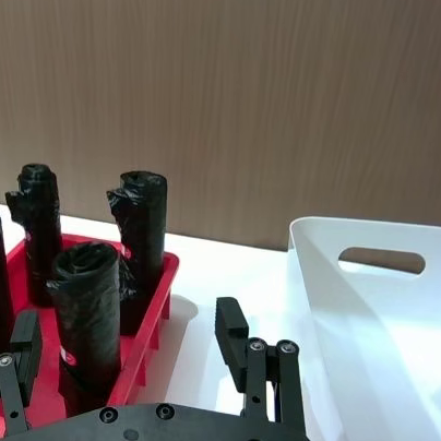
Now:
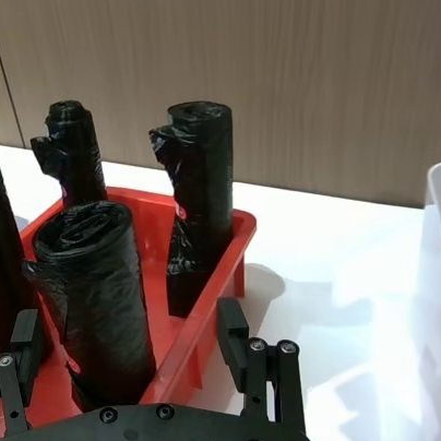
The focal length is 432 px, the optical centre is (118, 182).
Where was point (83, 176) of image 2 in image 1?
[46, 224]
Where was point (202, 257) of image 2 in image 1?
[141, 287]
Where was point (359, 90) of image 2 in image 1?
[245, 164]
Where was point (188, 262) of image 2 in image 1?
[130, 291]
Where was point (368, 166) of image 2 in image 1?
[251, 220]
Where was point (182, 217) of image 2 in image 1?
[128, 257]
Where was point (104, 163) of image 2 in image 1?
hidden
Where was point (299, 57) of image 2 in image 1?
[204, 138]
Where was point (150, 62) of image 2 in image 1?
[87, 131]
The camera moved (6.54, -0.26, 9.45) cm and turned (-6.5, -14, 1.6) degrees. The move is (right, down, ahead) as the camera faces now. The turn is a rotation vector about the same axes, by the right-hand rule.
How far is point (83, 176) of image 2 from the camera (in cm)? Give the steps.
Match in image 1: (46, 224)
Lens distortion: small
With the camera's turn undone = (46, 224) rotated by (6.5, 14, -1.6) degrees = (153, 175)
Disparity in x = 153 - 83 = 70 px
Pixels from centre = 153 - 118 = 35 px
Depth = (focal length * move right - pixels from centre * move ahead) / disparity = (432 * 6.54 - 35 * 9.45) / 70 = (2825.28 - 330.75) / 70 = 2494.53 / 70 = 35.6 cm
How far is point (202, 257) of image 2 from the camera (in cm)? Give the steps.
Match in image 1: (141, 287)
Lens distortion: small
With the camera's turn undone = (141, 287) rotated by (6.5, 14, -1.6) degrees = (251, 237)
Disparity in x = 251 - 202 = 49 px
Pixels from centre = 251 - 118 = 133 px
Depth = (focal length * move right - pixels from centre * move ahead) / disparity = (432 * 6.54 - 133 * 9.45) / 49 = (2825.28 - 1256.85) / 49 = 1568.43 / 49 = 32.0 cm
